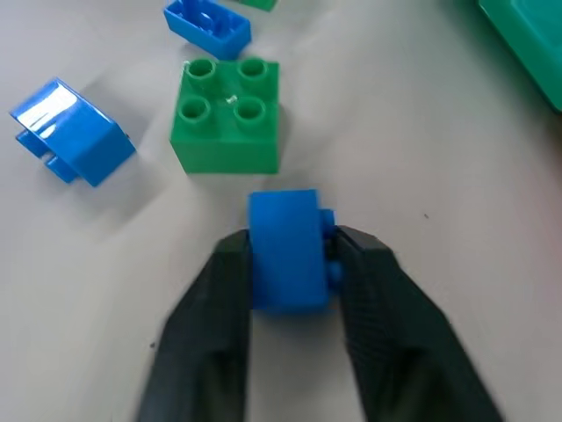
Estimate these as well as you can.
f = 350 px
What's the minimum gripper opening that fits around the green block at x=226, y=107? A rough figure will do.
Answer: 3 centimeters
